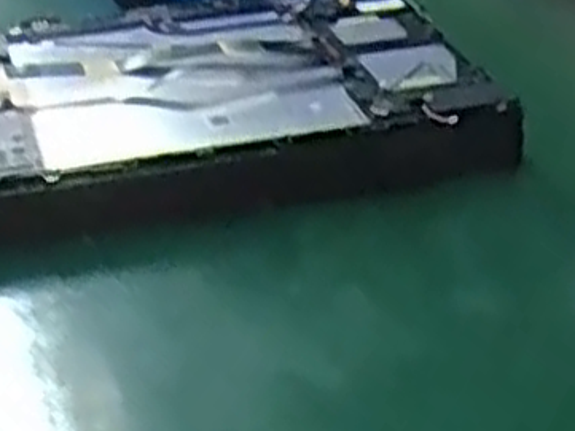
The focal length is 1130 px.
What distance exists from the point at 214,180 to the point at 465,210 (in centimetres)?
9.8

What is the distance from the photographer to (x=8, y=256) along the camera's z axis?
0.407 m

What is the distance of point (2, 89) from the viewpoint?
0.472m

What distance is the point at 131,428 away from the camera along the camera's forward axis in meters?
0.334

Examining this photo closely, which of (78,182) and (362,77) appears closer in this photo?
(78,182)

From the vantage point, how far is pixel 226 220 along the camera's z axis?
421 millimetres

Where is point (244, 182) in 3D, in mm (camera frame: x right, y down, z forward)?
(-16, -12, 424)

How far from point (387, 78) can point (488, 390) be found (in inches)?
6.59

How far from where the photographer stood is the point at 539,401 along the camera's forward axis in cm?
36.0

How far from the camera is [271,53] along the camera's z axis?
507 mm

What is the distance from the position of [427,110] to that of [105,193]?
0.441ft

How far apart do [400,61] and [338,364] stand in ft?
0.570

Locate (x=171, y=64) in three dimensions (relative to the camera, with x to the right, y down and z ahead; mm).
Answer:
(-51, -66, 500)

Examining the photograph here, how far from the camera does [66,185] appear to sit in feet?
1.339

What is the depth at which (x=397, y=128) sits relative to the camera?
1.470 ft

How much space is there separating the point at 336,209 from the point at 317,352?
0.074 metres

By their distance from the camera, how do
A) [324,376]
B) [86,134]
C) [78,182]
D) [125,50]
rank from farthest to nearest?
[125,50] > [86,134] > [78,182] > [324,376]

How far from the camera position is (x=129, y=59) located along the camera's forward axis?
50.6cm

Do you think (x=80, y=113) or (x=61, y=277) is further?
(x=80, y=113)

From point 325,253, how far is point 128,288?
7.3 centimetres

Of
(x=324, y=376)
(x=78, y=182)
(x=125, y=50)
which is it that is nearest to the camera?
(x=324, y=376)

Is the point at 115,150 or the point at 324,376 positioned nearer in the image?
the point at 324,376

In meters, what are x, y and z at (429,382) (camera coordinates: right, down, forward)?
(0.047, 0.055, 0.370)
